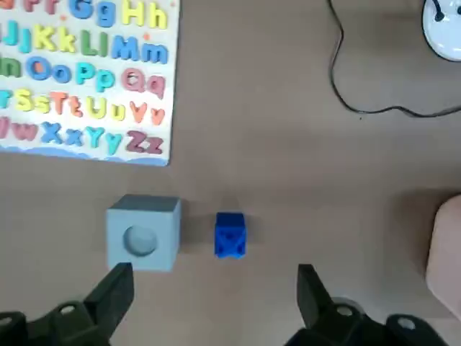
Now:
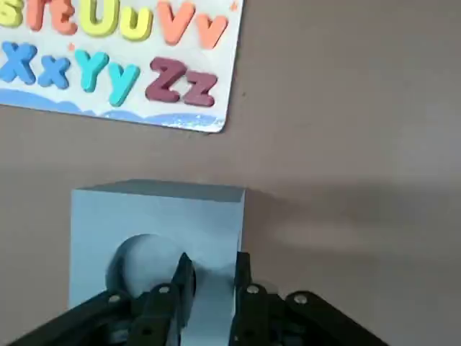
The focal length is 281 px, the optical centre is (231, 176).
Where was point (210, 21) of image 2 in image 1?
[156, 112]
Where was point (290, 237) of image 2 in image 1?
[204, 213]
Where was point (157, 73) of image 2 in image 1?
[131, 138]
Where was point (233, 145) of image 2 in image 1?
[173, 171]
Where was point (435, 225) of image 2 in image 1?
[268, 202]
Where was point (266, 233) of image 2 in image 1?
[192, 212]
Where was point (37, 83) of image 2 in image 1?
[63, 143]
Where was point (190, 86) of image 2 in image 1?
[149, 144]
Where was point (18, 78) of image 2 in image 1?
[52, 141]
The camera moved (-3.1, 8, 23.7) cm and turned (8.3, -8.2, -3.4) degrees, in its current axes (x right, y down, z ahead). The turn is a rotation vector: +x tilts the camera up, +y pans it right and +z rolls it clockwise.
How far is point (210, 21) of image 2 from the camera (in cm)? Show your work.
Match in image 1: (156, 112)
Lens distortion: small
Corrected for the turn = (156, 112) rotated by (-8.3, 8.2, 3.4) degrees = (202, 152)
Disparity in y = 152 − 21 = 131 px
Pixels from centre = 152 − 176 = -24 px
Depth = (focal length × move down − pixels from centre × move ahead) / disparity = (281 × 8 − (-24) × 23.7) / 131 = (2248 − (-568.8)) / 131 = 2816.8 / 131 = 21.5 cm
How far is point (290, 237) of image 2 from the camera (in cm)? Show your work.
Match in image 1: (204, 213)
Lens distortion: small
Corrected for the turn = (204, 213) rotated by (-8.3, 8.2, 3.4) degrees = (241, 255)
Disparity in x = 241 − 290 = -49 px
Pixels from centre = 241 − 231 = 10 px
Depth = (focal length × move right − pixels from centre × move ahead) / disparity = (281 × (-3.1) − 10 × 23.7) / (-49) = (-871.1 − 237) / (-49) = -1108.1 / (-49) = 22.6 cm
